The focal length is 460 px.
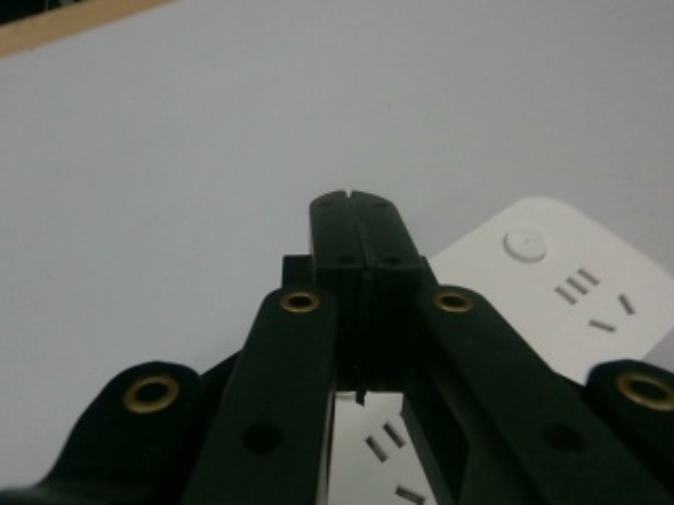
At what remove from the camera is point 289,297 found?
0.256 feet

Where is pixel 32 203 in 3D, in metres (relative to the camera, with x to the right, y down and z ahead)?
(-0.161, -0.026, 0.233)

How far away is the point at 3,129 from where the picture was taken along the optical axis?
27.2 cm

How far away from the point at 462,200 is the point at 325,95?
118 millimetres

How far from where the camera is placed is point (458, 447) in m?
0.065

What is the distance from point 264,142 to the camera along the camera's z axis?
262mm

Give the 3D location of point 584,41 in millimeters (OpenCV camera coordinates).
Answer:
(176, -151, 331)

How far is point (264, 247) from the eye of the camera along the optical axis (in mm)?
213

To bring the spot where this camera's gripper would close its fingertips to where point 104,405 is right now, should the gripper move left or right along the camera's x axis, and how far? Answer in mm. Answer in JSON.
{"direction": "left", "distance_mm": 30}

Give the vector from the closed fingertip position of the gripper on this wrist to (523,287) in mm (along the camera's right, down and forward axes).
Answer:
(66, 17, 56)

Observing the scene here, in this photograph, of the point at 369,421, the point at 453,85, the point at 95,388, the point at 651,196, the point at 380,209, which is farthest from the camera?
the point at 453,85

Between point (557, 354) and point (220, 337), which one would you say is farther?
point (220, 337)

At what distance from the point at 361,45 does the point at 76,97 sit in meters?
0.199

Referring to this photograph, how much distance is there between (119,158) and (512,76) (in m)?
0.251

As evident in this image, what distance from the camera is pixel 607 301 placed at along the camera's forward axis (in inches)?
6.30

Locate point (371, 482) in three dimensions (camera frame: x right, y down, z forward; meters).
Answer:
(0.009, 0.063, 0.124)

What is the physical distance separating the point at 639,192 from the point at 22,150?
340 millimetres

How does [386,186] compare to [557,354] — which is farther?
[386,186]

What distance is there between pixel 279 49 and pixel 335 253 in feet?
0.936

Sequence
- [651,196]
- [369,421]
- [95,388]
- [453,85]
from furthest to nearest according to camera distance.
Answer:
[453,85] > [651,196] > [95,388] > [369,421]

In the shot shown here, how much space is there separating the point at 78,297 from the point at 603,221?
0.245 meters

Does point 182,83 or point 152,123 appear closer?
point 152,123

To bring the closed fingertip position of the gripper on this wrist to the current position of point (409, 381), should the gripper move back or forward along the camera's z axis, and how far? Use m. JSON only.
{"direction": "back", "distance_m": 0.023}

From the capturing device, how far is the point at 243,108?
0.283 metres

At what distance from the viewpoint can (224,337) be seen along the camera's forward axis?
183mm

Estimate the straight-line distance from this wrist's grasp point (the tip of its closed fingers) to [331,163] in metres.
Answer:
0.149

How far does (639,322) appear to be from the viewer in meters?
0.155
